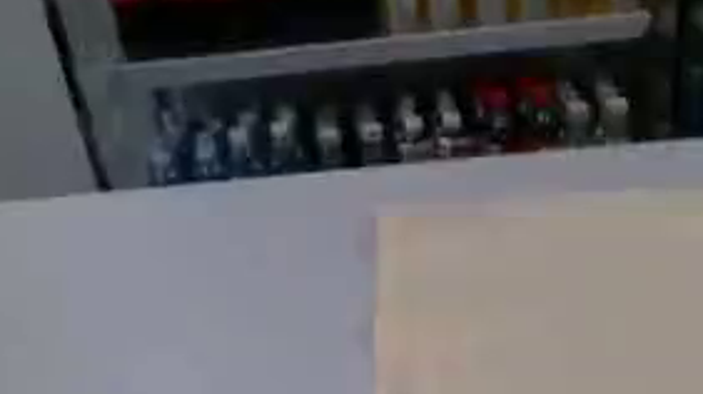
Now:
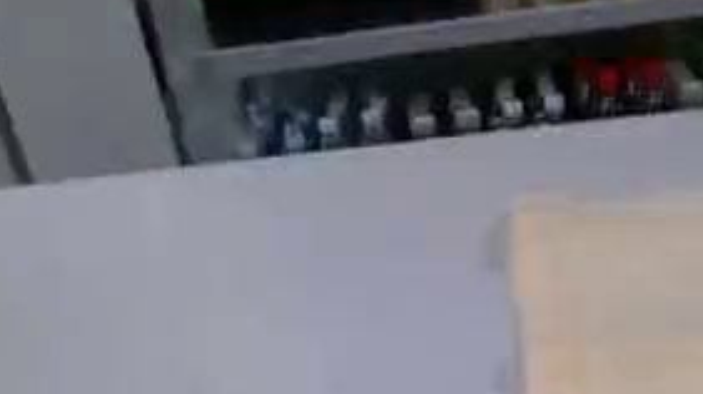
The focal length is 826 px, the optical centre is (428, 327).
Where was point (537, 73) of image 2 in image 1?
[436, 91]
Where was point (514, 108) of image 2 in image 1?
[414, 123]
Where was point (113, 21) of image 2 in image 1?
[26, 24]
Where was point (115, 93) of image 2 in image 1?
[28, 95]
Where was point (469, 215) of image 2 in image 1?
[337, 244]
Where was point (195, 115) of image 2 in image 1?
[110, 126]
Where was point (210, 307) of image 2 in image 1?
[113, 323]
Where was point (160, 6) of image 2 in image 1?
[74, 19]
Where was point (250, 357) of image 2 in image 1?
[145, 366]
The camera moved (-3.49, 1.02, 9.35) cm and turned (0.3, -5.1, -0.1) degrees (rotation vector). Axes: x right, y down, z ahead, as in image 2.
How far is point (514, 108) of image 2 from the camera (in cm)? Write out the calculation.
Match in image 1: (414, 123)
Lens distortion: small
With the camera's turn undone = (414, 123) rotated by (-0.3, 5.1, 0.1) degrees = (488, 127)
Shift in x = 488 - 514 = -26 px
Pixels from centre = 488 - 428 = 60 px
Depth = (focal length * move right - pixels from centre * move ahead) / shift = (826 * (-3.49) - 60 * 9.35) / (-26) = (-2882.74 - 561) / (-26) = -3443.74 / (-26) = 132.5 cm
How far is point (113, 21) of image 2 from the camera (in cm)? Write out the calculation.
Match in image 1: (26, 24)
Lens distortion: small
With the camera's turn undone = (26, 24) rotated by (-0.3, 5.1, 0.1) degrees = (115, 40)
Shift in y = 40 - 21 = 19 px
Pixels from centre = 40 - 327 = -287 px
Depth = (focal length * move down - pixels from centre * move ahead) / shift = (826 * 1.02 - (-287) * 9.35) / 19 = (842.52 - (-2683.45)) / 19 = 3525.97 / 19 = 185.6 cm
